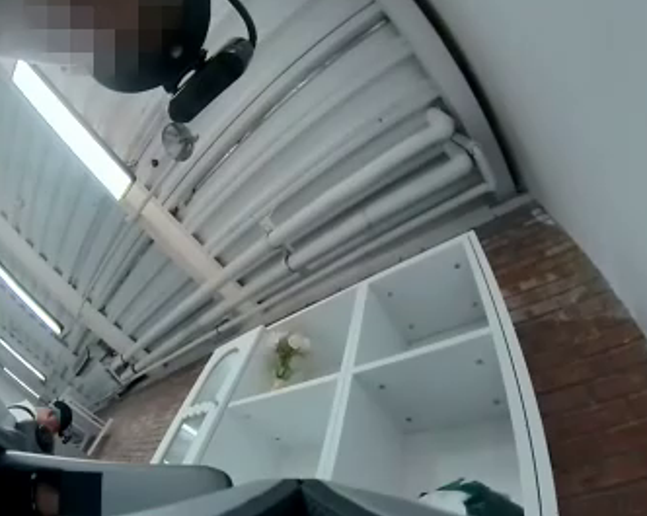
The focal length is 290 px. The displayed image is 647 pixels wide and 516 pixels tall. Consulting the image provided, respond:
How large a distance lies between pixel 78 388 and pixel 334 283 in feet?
16.665

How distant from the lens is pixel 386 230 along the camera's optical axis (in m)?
1.427

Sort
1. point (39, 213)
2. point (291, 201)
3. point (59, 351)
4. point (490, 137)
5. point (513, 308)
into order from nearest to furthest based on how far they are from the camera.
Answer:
point (513, 308)
point (490, 137)
point (291, 201)
point (39, 213)
point (59, 351)

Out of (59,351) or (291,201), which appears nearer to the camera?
(291,201)

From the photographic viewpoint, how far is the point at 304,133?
5.422ft

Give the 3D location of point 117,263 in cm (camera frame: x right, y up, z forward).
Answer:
(-196.8, 2.4, 249.7)

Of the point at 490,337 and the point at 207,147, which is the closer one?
the point at 490,337

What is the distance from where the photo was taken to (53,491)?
0.066 metres

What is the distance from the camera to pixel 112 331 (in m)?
2.999

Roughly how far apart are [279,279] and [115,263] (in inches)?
76.69

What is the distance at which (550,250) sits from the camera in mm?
890

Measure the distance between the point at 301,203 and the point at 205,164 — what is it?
0.671m

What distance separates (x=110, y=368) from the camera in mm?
2962

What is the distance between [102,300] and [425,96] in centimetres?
360.1

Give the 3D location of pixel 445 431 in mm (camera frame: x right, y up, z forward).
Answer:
(270, -358, 534)

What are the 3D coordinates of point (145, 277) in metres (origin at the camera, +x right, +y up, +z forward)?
(-1.682, -0.125, 2.525)

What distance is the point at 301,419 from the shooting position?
2.150 ft

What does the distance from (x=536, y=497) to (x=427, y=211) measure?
124.2 cm

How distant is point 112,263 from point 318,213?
7.592 feet

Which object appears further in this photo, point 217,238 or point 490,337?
point 217,238

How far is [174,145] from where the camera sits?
1349 mm

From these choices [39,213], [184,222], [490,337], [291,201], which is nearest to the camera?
[490,337]

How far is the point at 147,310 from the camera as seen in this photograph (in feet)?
9.144
